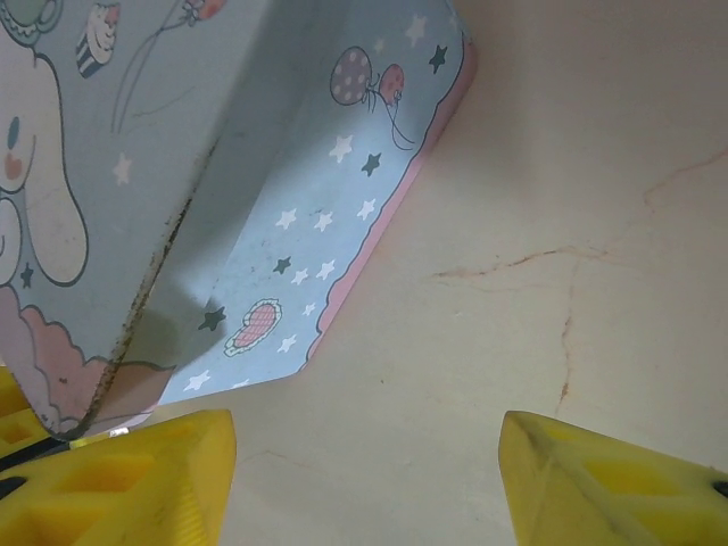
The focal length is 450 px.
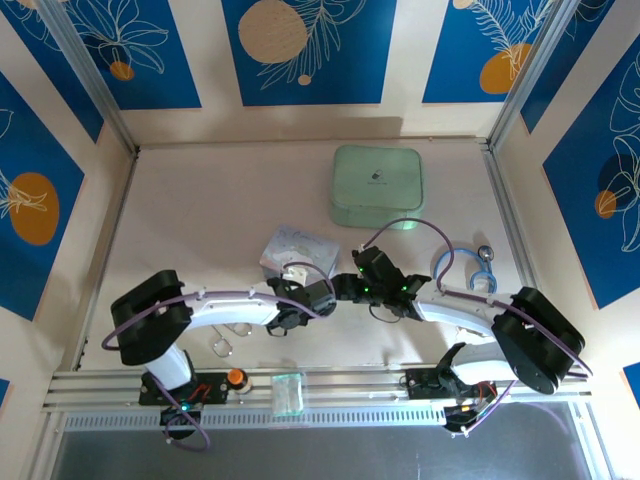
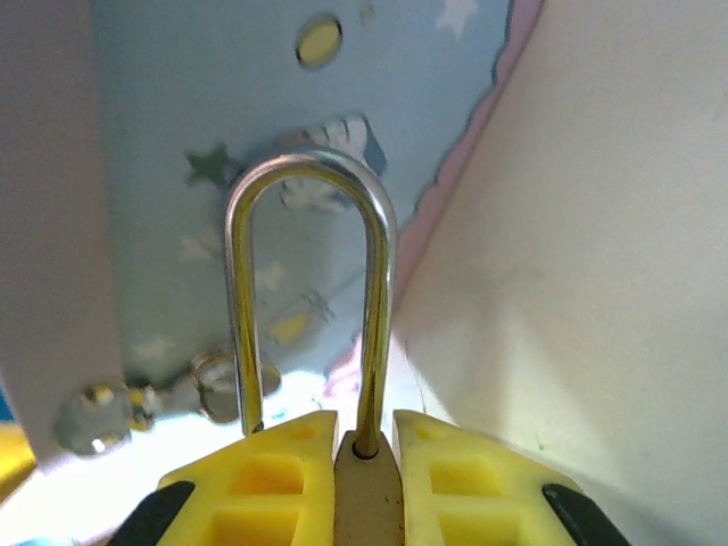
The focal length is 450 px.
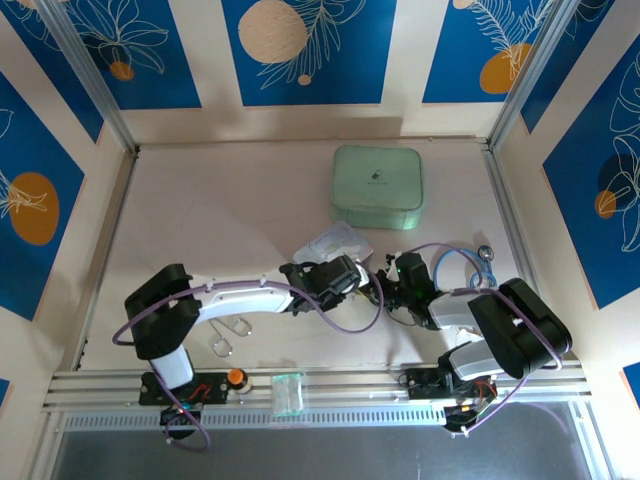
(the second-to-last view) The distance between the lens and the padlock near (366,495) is 0.070 metres.
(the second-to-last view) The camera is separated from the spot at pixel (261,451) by 0.073 metres.
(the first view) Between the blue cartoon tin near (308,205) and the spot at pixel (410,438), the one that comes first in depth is the blue cartoon tin near (308,205).
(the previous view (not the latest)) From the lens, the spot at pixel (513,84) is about 0.068 metres away.
